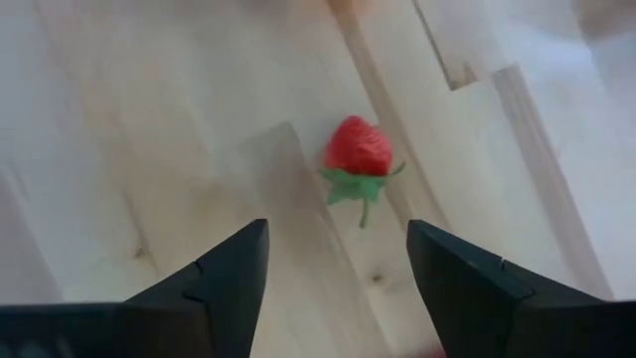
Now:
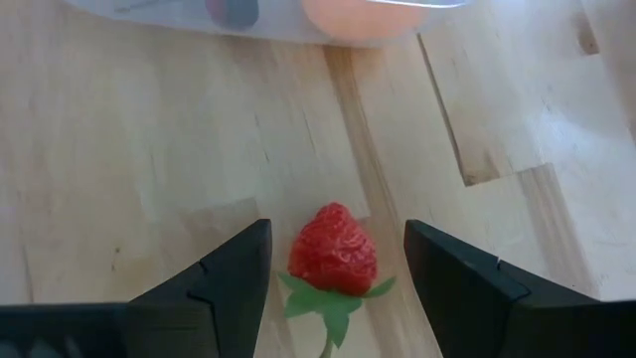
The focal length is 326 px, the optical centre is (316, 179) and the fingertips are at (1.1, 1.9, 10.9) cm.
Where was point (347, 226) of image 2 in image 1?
[365, 128]
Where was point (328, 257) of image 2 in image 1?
[356, 150]
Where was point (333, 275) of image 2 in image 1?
[361, 163]
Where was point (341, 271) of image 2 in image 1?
[367, 159]
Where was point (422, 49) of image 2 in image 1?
out of view
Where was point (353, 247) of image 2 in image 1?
[372, 141]
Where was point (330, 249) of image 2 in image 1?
[356, 144]
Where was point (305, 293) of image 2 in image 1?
[342, 180]
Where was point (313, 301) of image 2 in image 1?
[349, 184]
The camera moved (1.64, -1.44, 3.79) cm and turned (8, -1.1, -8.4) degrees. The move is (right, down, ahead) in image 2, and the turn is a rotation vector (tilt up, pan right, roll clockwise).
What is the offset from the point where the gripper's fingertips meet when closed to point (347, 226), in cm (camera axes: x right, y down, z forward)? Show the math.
Match in image 1: (365, 128)
Lens distortion: small
Without the rotation = (365, 128) rotated by (-8, 1.1, 8.4) degrees = (374, 182)
Shift in y = 182 − 226 = -44 px
Pixels from centre = 182 − 179 = 3 px
Depth = (focal length × move down − pixels from centre × move ahead) ÷ shift = (326 × (-1.44) − 3 × 3.79) ÷ (-44) = (-469.44 − 11.37) ÷ (-44) = -480.81 ÷ (-44) = 10.9 cm
Right of the camera = (x − centre x) × depth ÷ focal length = (347 − 316) × 10.9 ÷ 326 = 1.0 cm
Down from the camera = (y − centre y) × depth ÷ focal length = (226 − 179) × 10.9 ÷ 326 = 1.6 cm
From the fingertips = (right, down, depth) − fingertips = (1.0, 1.6, 10.9) − (1.1, 1.9, 10.9) = (-0.1, -0.3, 0.0) cm
If I closed now, would that point be between the fingertips? yes
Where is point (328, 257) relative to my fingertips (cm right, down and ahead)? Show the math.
Match in image 1: (356, 150)
Lens distortion: small
Without the rotation = (356, 150) rotated by (-8, 1.1, 8.4) degrees = (363, 202)
Shift in y = 202 − 257 = -55 px
Pixels from centre = 202 − 179 = 23 px
Depth = (focal length × move down − pixels from centre × move ahead) ÷ shift = (326 × (-1.44) − 23 × 3.79) ÷ (-55) = (-469.44 − 87.17) ÷ (-55) = -556.61 ÷ (-55) = 10.1 cm
Right of the camera = (x − centre x) × depth ÷ focal length = (328 − 316) × 10.1 ÷ 326 = 0.4 cm
Down from the camera = (y − centre y) × depth ÷ focal length = (257 − 179) × 10.1 ÷ 326 = 2.4 cm
From the fingertips = (right, down, depth) − fingertips = (0.4, 2.4, 10.1) − (1.1, 1.9, 10.9) = (-0.7, 0.5, -0.8) cm
If I closed now, would that point be between the fingertips? yes
